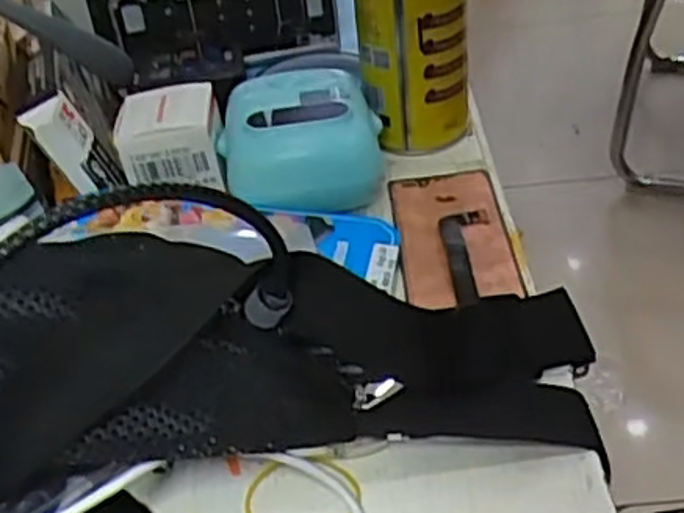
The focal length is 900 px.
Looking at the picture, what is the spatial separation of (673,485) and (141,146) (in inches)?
41.36

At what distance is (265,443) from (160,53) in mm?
395

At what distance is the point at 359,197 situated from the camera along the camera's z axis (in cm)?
51.0

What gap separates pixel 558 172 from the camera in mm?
1992

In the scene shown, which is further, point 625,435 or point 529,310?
point 625,435

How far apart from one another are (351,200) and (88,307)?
0.23 metres

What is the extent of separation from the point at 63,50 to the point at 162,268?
0.871ft

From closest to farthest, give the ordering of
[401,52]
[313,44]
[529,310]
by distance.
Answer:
[529,310], [401,52], [313,44]

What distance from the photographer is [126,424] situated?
308 mm

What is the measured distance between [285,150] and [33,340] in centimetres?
22.2

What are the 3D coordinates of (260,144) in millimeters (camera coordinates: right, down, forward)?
(-44, -60, 485)

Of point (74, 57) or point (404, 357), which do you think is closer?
point (404, 357)

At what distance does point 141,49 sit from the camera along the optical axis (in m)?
0.64

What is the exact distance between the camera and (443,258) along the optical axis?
47.6 centimetres

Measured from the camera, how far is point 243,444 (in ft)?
1.06

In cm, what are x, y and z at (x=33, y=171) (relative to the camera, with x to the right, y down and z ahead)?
(-18.1, -5.0, 53.1)

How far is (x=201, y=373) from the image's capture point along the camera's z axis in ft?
1.02

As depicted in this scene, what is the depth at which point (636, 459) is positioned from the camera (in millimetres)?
1336

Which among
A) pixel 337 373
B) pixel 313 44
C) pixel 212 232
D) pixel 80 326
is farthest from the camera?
pixel 313 44

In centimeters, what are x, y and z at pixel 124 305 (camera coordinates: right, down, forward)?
(-7.5, 1.7, 31.0)

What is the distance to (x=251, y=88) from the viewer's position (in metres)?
0.54

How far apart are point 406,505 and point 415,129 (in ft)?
0.93

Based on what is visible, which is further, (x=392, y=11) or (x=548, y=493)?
(x=392, y=11)
